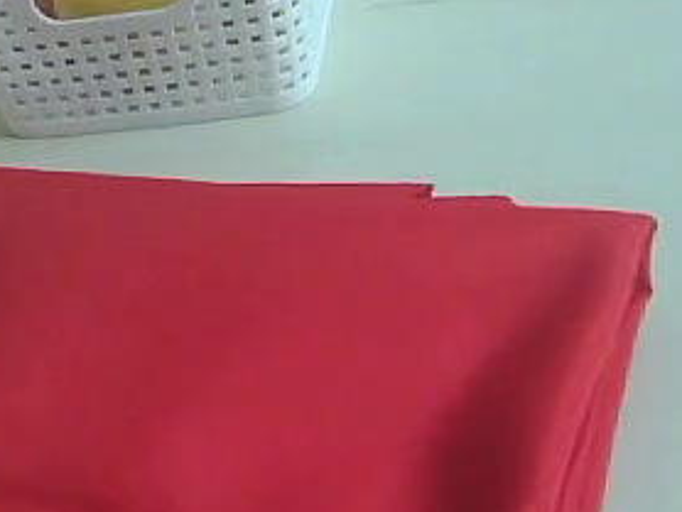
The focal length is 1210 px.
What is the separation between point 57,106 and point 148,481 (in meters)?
0.193

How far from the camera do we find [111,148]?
45.9cm

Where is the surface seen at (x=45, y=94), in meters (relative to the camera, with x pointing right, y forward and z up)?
(-0.113, 0.458, 0.062)

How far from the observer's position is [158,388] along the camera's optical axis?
1.131ft

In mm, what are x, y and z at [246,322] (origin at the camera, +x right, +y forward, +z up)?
(-28, 359, -20)

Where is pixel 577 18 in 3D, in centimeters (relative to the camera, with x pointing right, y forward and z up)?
(8.8, 46.9, 8.8)

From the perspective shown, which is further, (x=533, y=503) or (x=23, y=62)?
(x=23, y=62)

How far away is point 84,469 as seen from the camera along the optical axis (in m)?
0.327

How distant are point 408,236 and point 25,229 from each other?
0.135 meters

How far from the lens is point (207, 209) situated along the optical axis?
40.5 cm

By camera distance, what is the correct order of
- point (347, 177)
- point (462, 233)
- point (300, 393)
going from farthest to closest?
point (347, 177) > point (462, 233) > point (300, 393)

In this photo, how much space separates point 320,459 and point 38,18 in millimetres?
210

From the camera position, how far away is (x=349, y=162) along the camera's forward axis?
423 millimetres

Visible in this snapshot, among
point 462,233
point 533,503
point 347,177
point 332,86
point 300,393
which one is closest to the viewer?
point 533,503

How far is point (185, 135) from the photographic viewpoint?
1.497ft

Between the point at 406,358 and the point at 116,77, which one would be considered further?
the point at 116,77

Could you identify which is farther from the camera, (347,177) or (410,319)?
(347,177)

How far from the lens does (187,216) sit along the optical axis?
0.404m

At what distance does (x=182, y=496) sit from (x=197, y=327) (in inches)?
2.50

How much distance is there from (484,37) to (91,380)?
8.27 inches

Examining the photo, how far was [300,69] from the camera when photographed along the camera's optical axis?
0.450 meters

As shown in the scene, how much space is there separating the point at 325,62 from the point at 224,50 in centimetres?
5.2

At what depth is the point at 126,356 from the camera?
358 millimetres
